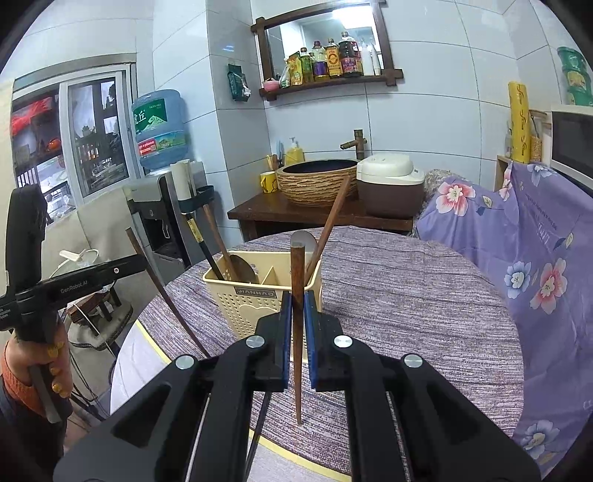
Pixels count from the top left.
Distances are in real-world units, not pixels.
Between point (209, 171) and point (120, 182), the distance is 0.535 m.
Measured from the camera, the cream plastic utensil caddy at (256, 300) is 0.257 m away.
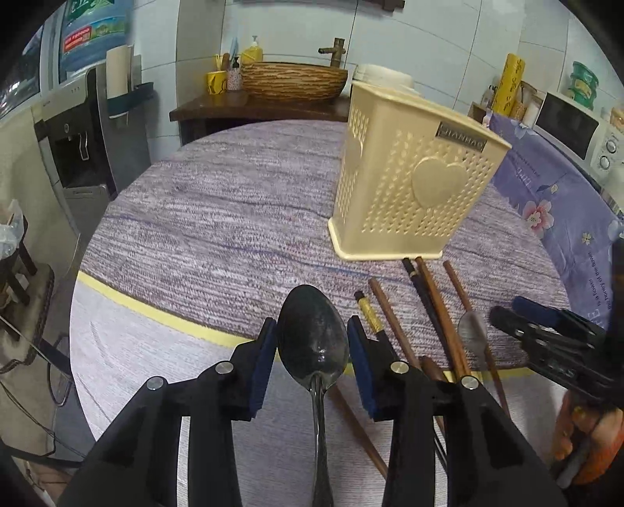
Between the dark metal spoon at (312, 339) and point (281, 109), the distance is 0.705 m.
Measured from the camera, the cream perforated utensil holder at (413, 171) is 0.158 m away.
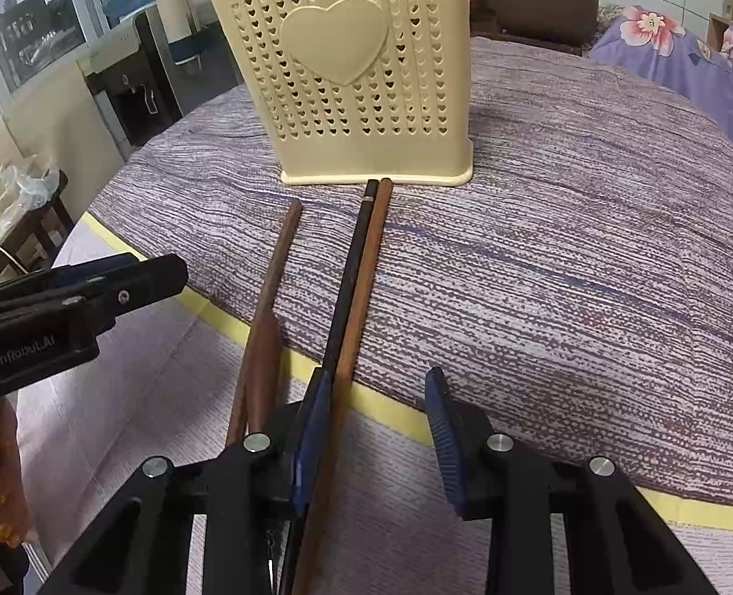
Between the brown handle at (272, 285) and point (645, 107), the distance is 0.415 m.
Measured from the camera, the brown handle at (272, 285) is 0.173 m away.
